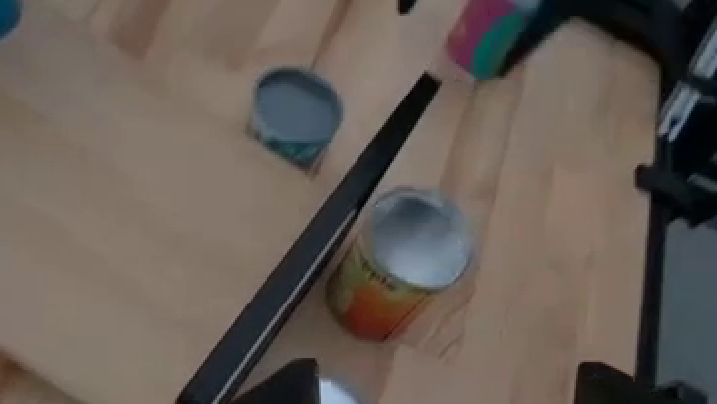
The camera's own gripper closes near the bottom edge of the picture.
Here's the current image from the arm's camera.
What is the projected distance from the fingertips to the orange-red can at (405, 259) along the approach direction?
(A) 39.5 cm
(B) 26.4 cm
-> B
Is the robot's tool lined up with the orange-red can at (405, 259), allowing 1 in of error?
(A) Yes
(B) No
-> B
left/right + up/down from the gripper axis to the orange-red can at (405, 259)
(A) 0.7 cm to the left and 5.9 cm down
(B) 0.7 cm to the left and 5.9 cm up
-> A
